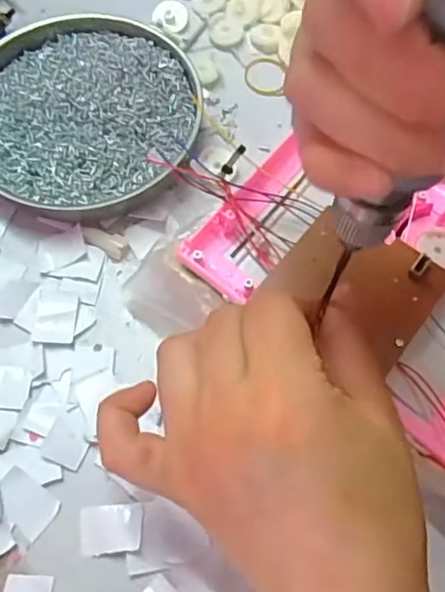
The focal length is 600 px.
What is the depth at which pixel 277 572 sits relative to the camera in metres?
0.20

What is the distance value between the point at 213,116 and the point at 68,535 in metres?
0.25

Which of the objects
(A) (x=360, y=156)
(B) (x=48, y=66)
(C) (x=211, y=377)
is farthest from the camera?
(B) (x=48, y=66)

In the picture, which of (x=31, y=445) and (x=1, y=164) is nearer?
(x=31, y=445)

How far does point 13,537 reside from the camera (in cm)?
28.3

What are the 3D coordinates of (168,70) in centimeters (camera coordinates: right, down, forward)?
(-3.2, -13.6, 35.6)

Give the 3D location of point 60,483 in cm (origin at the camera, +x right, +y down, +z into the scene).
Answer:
(-7.6, 8.8, 29.2)

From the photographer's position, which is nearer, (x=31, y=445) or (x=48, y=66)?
(x=31, y=445)

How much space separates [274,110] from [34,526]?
268 millimetres

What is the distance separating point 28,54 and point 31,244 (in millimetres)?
124

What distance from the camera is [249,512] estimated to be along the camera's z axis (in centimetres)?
19.5

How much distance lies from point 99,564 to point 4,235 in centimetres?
17.8

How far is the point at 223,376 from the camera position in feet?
0.67

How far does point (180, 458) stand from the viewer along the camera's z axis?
0.21 meters

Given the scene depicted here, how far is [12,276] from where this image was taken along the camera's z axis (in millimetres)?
328

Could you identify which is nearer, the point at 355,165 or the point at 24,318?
the point at 355,165

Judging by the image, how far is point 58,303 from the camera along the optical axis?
1.051 ft

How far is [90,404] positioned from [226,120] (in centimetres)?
18.8

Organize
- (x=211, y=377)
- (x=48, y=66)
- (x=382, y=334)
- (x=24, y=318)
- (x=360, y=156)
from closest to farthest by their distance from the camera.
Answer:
(x=360, y=156) → (x=211, y=377) → (x=382, y=334) → (x=24, y=318) → (x=48, y=66)

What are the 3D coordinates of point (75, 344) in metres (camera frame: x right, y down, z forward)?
(-0.075, 0.024, 0.314)

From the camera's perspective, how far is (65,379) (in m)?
0.31

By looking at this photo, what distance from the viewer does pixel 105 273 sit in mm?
329

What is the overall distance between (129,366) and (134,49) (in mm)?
194
